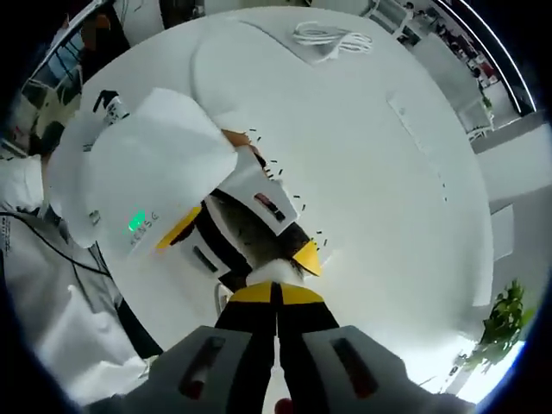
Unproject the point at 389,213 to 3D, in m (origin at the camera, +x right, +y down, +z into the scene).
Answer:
(0.175, 0.013, 0.245)

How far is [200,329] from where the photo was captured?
0.057 m

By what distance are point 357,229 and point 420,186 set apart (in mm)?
191

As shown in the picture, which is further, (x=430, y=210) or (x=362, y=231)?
(x=430, y=210)

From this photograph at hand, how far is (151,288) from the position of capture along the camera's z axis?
165 mm

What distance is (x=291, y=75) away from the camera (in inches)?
9.78

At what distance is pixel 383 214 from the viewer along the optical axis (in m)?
0.242

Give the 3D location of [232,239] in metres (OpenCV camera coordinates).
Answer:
(-0.043, 0.034, 0.172)

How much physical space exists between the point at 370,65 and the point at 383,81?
5.9 cm

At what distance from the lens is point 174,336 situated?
0.518 feet

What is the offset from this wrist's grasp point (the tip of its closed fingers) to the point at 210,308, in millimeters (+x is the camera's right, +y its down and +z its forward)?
(-87, 64, 49)

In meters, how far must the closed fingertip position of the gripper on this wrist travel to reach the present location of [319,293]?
0.104

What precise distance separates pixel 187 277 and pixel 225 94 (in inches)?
9.67

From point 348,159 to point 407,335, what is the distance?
0.363 metres

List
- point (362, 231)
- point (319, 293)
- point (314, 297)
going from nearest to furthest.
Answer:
1. point (314, 297)
2. point (319, 293)
3. point (362, 231)

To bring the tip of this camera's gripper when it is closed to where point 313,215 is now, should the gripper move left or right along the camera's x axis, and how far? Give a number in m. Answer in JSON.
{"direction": "right", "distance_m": 0.034}

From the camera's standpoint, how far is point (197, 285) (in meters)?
0.179

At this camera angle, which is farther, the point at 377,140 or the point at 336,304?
the point at 377,140

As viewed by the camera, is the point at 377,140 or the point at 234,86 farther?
the point at 377,140

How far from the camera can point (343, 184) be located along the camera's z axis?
23.4 centimetres

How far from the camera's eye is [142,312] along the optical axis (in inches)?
6.08

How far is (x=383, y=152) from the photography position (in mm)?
262

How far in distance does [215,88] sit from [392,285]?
408 millimetres

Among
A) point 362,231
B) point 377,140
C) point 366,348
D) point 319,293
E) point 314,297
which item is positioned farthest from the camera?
point 377,140

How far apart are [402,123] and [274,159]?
0.993 ft

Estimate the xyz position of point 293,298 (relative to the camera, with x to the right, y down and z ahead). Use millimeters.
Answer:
(9, 51, 89)

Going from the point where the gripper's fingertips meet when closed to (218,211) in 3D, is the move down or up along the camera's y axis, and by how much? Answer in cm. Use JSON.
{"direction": "up", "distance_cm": 4.9}
